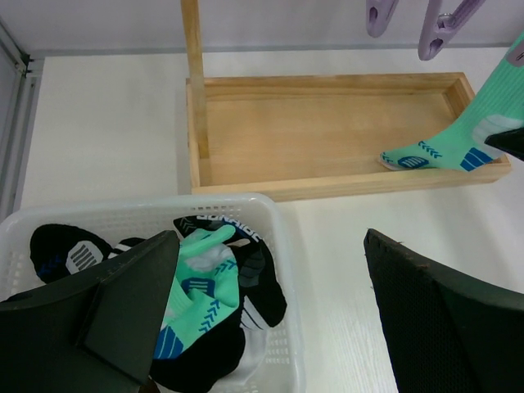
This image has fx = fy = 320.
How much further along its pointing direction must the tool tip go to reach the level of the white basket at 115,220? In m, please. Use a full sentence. The forward distance from the fingertips along the gripper's axis to the white basket at 115,220 is 0.164 m.
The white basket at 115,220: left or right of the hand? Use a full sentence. Compared with the jaws, the white basket at 115,220 is off to the left.
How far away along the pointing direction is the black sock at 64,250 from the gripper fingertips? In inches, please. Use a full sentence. Measured along the approach axis, the fingertips are short of the black sock at 64,250 by 5.2 in.
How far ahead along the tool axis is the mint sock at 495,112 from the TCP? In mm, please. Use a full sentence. In the pointing direction, the distance still to close between the jaws and the mint sock at 495,112 is 251 mm.
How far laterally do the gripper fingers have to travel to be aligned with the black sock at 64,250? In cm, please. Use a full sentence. To be in line with the black sock at 64,250, the fingertips should slide 26.9 cm to the left.
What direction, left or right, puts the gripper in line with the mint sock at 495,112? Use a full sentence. Relative to the end effector, the mint sock at 495,112 falls on the right.
